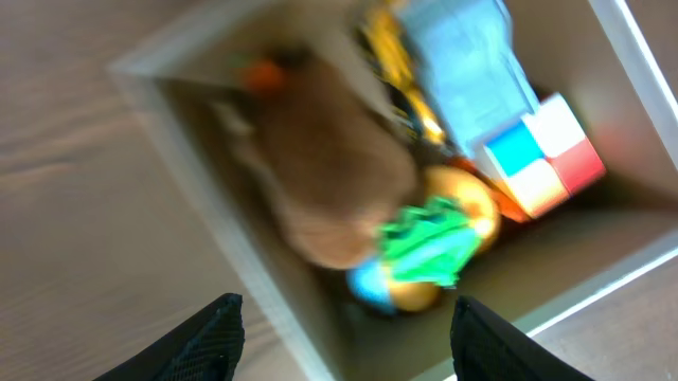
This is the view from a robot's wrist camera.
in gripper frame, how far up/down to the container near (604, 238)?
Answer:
Down 2.6 cm.
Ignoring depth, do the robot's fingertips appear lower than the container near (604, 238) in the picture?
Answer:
Yes.
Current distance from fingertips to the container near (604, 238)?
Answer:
15.6 cm.
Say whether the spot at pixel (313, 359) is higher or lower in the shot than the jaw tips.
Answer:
Lower.
